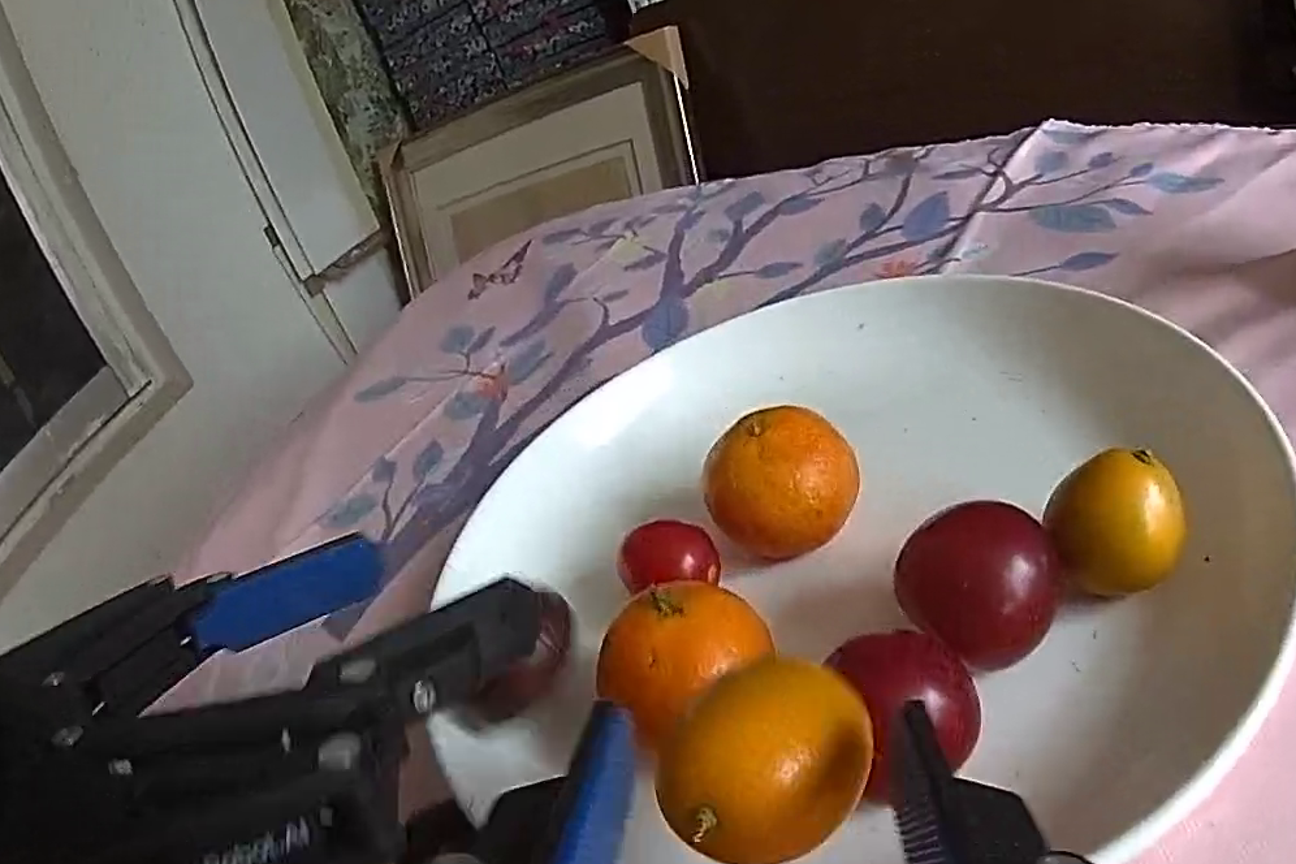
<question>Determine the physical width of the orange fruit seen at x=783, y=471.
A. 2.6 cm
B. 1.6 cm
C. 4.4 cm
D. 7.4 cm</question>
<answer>C</answer>
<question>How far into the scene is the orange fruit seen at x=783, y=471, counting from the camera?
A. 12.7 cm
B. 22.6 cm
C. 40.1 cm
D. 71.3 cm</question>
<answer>B</answer>
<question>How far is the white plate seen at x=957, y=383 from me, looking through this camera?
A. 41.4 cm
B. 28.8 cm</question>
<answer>B</answer>
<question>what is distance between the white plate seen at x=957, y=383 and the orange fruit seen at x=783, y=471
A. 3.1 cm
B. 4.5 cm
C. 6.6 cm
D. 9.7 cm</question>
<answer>D</answer>
